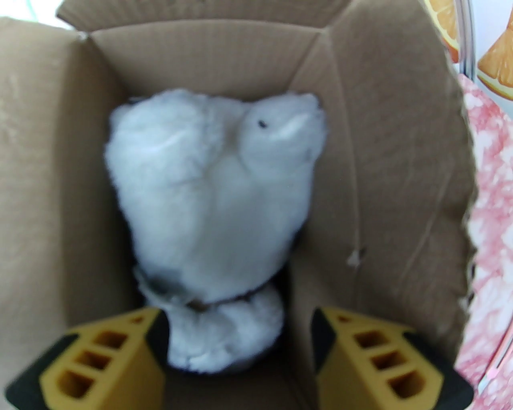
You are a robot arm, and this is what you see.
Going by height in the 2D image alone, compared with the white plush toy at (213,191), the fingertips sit lower.
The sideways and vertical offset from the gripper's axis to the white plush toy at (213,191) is 0.015 meters to the left and 0.029 meters up.
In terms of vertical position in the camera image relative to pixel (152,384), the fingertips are further up.
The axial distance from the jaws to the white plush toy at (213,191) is 0.050 meters.
